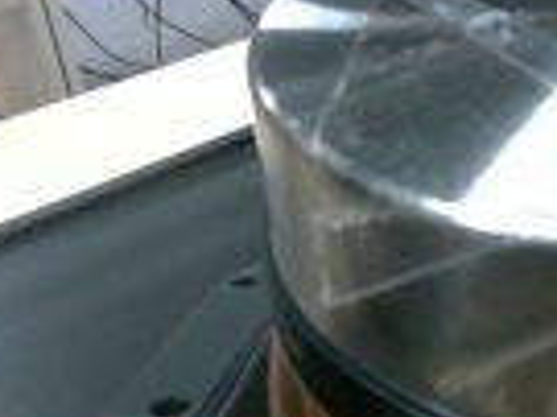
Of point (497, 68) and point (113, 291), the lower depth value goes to point (497, 68).
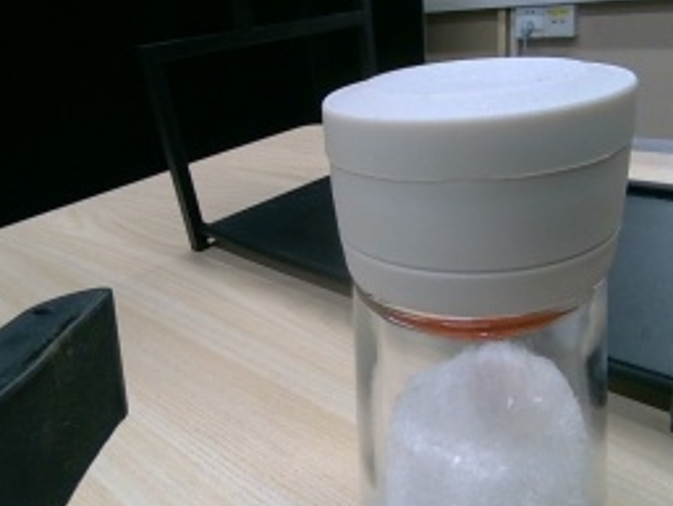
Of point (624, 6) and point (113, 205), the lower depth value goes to point (113, 205).
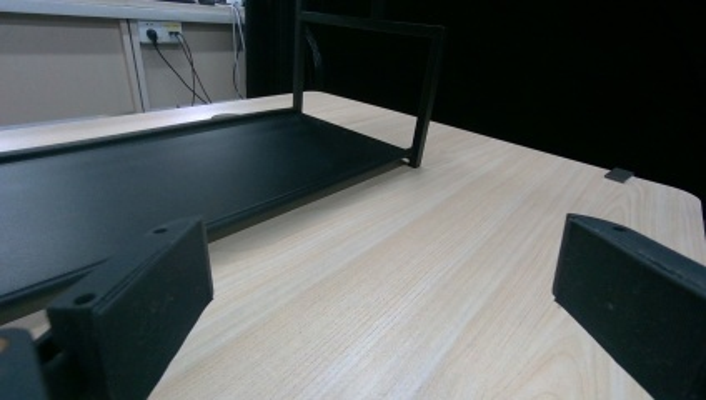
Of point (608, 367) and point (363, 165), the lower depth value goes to point (608, 367).
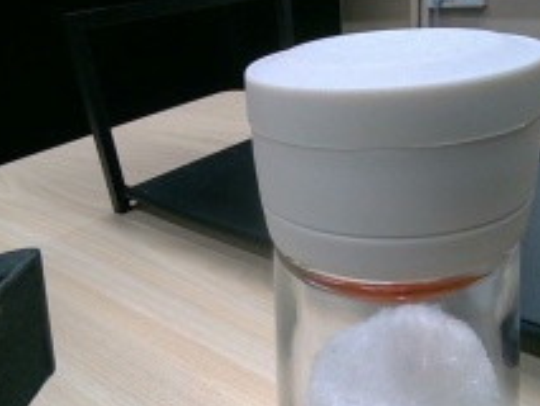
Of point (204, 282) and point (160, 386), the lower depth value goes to point (160, 386).
